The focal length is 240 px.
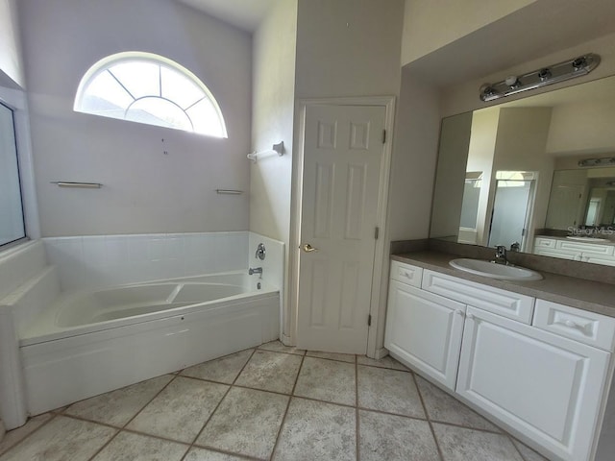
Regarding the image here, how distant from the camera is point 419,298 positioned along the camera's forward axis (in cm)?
174

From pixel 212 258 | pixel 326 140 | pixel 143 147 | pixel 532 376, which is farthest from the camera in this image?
pixel 212 258

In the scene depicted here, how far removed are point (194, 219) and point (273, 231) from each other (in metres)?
0.92

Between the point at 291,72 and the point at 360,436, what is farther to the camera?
the point at 291,72

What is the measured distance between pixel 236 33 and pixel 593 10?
2716mm

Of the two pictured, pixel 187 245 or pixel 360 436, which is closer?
pixel 360 436

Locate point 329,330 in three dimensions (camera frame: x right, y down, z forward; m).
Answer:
(0.18, 0.84, 2.05)

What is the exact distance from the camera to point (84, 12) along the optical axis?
1938 millimetres

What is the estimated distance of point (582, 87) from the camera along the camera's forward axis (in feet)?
4.62

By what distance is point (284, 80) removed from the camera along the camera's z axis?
2.01 m

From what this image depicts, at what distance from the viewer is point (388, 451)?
1245 mm

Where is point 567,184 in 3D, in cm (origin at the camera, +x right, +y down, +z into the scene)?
(162, -28, 152)

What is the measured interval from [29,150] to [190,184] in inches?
44.6

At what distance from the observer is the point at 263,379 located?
1719 mm

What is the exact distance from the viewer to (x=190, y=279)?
2551 mm

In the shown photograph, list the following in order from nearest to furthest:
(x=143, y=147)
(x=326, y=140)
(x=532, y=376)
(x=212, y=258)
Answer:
(x=532, y=376)
(x=326, y=140)
(x=143, y=147)
(x=212, y=258)

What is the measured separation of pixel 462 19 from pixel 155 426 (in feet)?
9.30

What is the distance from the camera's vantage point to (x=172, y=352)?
174 centimetres

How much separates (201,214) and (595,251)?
3062mm

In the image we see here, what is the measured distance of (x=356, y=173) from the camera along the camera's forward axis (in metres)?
1.87

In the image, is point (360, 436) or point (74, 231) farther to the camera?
point (74, 231)

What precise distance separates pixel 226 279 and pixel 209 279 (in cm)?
17

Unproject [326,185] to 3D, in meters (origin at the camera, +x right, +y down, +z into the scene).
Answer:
(0.15, -0.35, 1.90)
